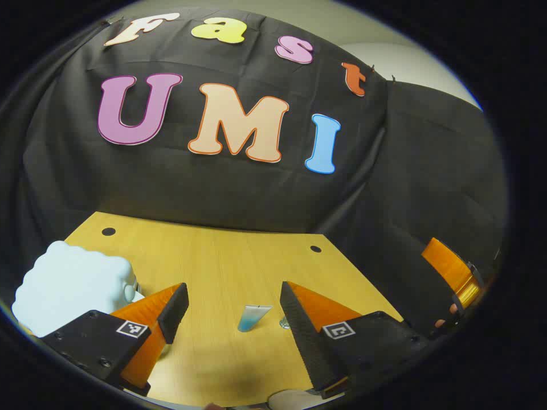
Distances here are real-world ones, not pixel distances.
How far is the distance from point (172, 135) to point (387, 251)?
38.41 inches

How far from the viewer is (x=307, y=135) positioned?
662 millimetres

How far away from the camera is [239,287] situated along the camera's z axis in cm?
44.2

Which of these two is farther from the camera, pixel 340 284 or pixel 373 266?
pixel 373 266

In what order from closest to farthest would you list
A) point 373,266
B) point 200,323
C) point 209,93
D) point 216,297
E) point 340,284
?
point 200,323 < point 216,297 < point 209,93 < point 340,284 < point 373,266

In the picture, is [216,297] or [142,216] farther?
[142,216]

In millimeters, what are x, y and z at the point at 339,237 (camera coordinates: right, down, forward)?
(356, 189, 917)

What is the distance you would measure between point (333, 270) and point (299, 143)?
568mm

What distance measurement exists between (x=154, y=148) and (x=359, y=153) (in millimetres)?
856

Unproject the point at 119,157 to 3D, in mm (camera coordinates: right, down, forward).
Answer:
(-520, -197, 445)

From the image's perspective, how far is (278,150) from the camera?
648 mm

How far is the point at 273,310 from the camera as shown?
1.308ft

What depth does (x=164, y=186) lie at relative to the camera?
1.844ft

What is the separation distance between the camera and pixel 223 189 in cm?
64.2

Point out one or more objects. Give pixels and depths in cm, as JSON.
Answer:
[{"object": "blue-tinted tube", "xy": [253, 318], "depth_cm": 27.7}, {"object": "wooden table", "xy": [227, 256], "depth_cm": 55.5}]

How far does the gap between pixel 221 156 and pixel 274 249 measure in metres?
0.430

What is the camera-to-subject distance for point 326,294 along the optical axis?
50.5 cm

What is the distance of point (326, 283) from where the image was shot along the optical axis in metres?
0.560
